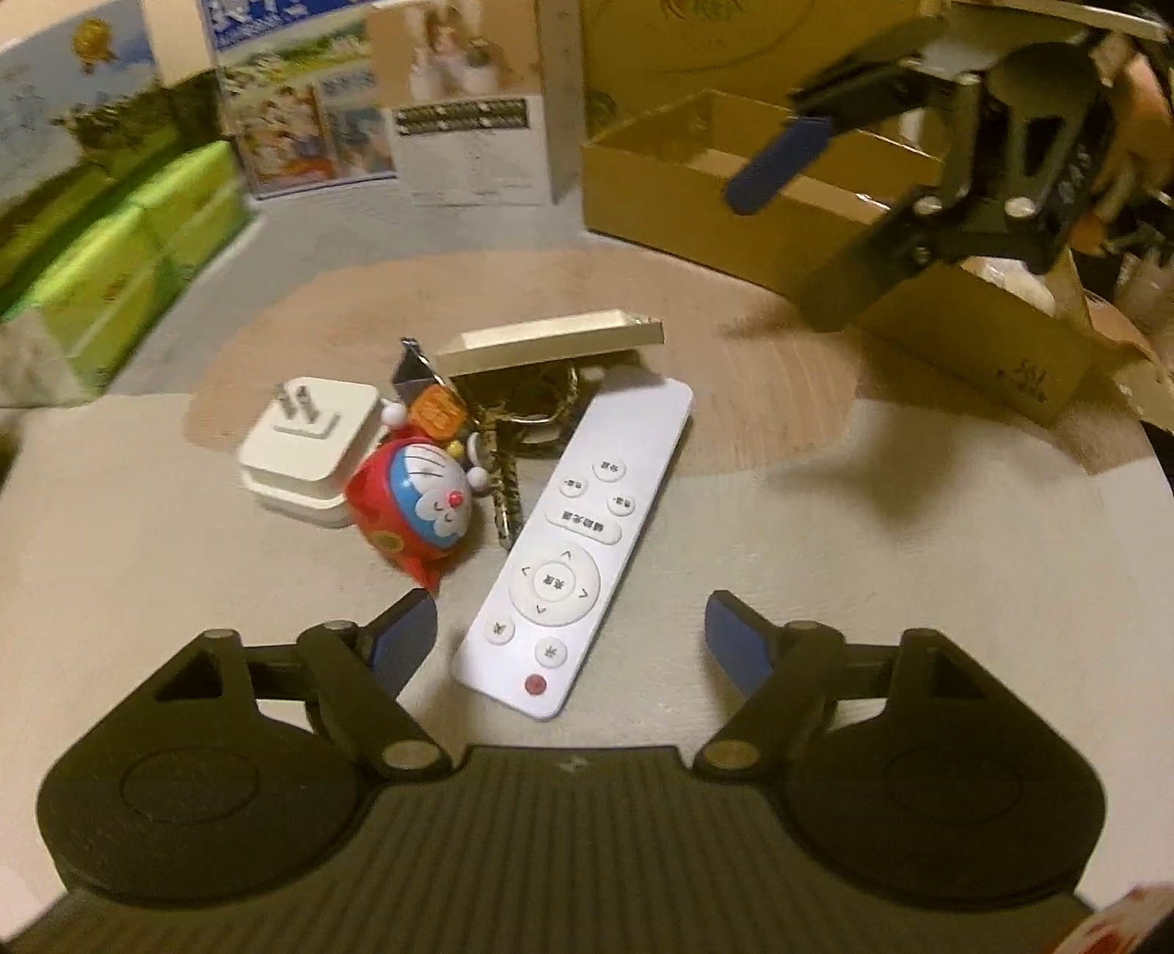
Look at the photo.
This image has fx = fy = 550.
With x increasing rightward in the image, would sorting the list [the white plug adapter, the white remote] by descending x leave it unchanged?
no
If the wrist camera were rolled a full turn about its viewing axis before the shot, which side of the cream shallow box lid would the white plug adapter appear on, left or right?
left
